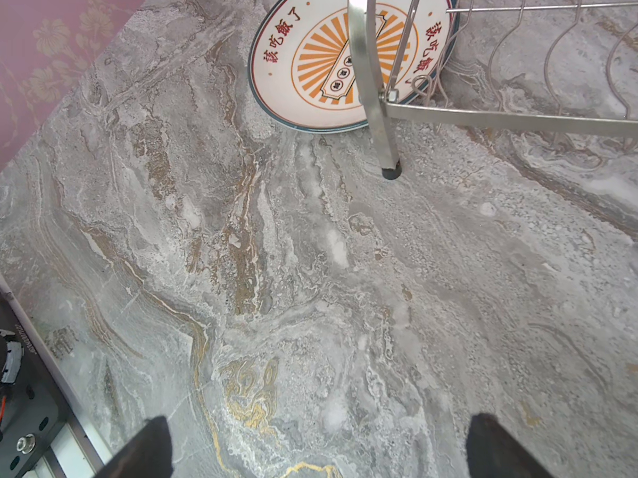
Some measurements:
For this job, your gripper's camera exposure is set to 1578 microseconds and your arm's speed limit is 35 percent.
**Question:** Can you tell how far the plate at (317, 47) is from the camera in centimeters? Round it. Format: JSON
**Answer:** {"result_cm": 37}

**Question:** Give the depth of point (390, 352) relative to the camera. In centimeters, please. Round it. Format: JSON
**Answer:** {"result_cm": 25}

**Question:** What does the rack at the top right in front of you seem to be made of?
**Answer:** It seems to be made of shiny silver metal.

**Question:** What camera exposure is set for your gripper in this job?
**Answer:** The camera exposure is set to 1578 microseconds.

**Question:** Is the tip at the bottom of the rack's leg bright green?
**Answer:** No, it's black.

**Question:** How far from the plate at (317, 47) is point (390, 352) in centimeters? Round it. Format: JSON
**Answer:** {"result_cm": 29}

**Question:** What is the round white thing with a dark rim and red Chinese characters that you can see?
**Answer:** It is a decorated plate.

